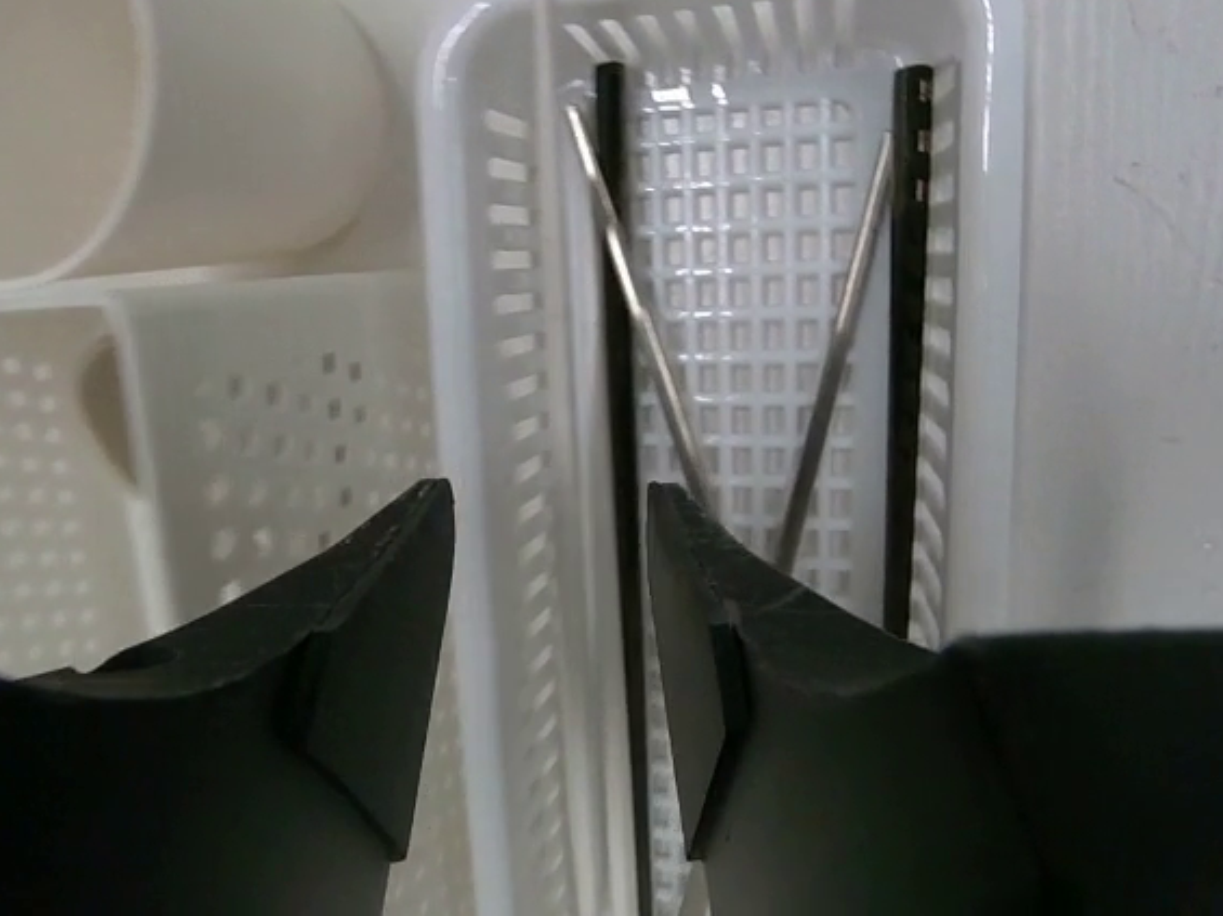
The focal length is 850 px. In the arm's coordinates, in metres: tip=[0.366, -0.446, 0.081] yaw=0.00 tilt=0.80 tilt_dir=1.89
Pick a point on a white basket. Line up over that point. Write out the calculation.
White basket: pixel (769, 29)
Going straight down, the gripper lands at: (622, 445)
Gap right in the picture ≈ 0.034 m
Gap up in the picture ≈ 0.086 m
Picture right, in the arm's axes = (cos(yaw), sin(yaw)) = (cos(0.00), sin(0.00)) = (1.000, 0.000)
Picture up, in the arm's axes = (-sin(yaw), cos(yaw)) = (0.000, 1.000)
Move = gap right · picture right + gap up · picture up = 0.034 · (1.000, 0.000) + 0.086 · (0.000, 1.000) = (0.034, 0.086) m
Goal = tip + move = (0.366, -0.446) + (0.034, 0.086) = (0.400, -0.360) m
Distance to move = √(0.034² + 0.086²) = 0.092 m
Lined up before moving (within 0.02 m)? 0.092 ≥ 0.02, so no
